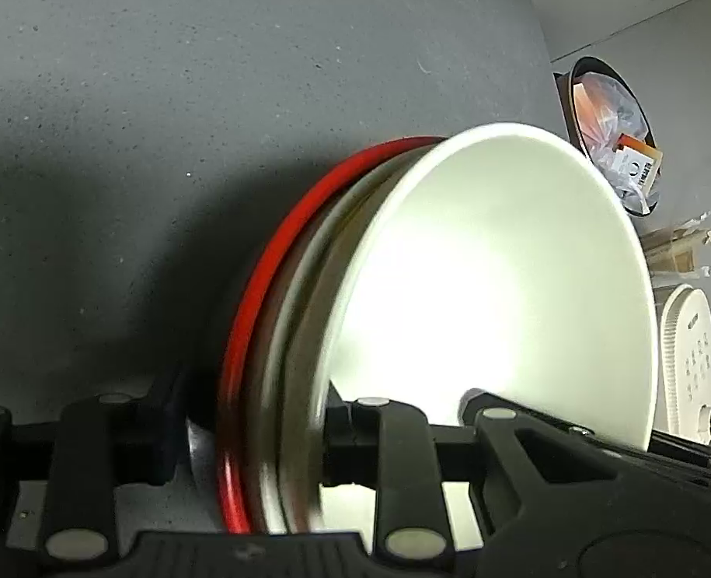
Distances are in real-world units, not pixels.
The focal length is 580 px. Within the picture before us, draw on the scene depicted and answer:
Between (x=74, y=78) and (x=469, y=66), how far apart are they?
23.4 centimetres

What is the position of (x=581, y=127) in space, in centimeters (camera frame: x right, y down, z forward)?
(29.6, -19.7, 68.3)

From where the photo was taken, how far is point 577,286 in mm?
208

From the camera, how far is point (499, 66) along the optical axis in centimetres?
35.1

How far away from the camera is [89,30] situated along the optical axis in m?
0.186

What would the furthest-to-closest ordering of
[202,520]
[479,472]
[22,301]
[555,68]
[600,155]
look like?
[555,68]
[600,155]
[202,520]
[22,301]
[479,472]

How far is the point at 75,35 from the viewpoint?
18.2 cm

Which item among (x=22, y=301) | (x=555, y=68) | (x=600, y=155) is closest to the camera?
(x=22, y=301)

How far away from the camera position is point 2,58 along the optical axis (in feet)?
0.538

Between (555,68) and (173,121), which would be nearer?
(173,121)

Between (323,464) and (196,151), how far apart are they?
14.2 cm

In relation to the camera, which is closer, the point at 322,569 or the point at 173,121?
the point at 322,569

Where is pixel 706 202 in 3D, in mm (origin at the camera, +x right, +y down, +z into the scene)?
(560, -117, 784)

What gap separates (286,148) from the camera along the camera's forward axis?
237mm

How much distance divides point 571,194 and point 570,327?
0.179 feet

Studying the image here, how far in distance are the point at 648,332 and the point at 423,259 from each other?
90mm

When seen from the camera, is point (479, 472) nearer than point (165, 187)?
Yes

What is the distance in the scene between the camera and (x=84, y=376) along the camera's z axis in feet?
0.581

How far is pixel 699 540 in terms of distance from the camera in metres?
0.060

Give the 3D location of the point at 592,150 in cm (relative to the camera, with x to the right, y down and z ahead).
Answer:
(30.8, -16.7, 68.4)

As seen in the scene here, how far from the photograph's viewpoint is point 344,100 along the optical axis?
26.1 cm

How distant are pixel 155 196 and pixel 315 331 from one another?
0.109 metres

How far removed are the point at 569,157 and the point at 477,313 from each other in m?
0.075
